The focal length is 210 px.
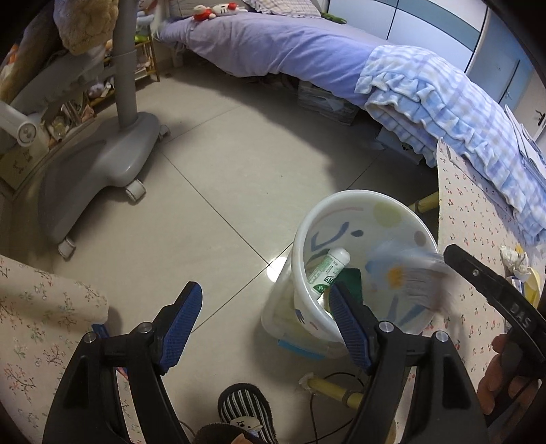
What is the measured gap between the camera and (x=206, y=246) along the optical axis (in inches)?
19.88

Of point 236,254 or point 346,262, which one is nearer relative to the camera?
point 346,262

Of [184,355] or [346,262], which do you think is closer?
[346,262]

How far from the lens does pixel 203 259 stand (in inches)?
19.24

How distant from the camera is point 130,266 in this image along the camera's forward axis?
0.462 meters

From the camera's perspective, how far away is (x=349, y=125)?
78.9 centimetres

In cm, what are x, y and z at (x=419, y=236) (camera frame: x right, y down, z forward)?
(19.2, 0.8, 21.4)

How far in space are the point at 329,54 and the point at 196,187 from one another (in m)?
0.573

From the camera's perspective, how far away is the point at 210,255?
0.495 metres

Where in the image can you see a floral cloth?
(38, 321)

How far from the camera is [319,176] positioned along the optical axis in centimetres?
63.5

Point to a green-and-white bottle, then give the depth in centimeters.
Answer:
(329, 268), 31.3 centimeters

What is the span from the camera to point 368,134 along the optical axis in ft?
2.550

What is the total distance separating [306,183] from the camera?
0.615 meters

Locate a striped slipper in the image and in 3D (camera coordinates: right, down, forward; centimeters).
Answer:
(246, 410), at (-4.3, 36.5, 30.7)

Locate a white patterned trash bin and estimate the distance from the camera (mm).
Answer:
[362, 205], 251 mm

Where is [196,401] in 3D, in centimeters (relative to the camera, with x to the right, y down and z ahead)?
(-15.7, 37.9, 33.0)

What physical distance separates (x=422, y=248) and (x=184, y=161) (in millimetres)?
676

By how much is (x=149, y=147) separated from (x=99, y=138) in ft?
0.767

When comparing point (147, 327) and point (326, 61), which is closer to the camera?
point (147, 327)

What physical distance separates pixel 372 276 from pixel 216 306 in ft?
1.085
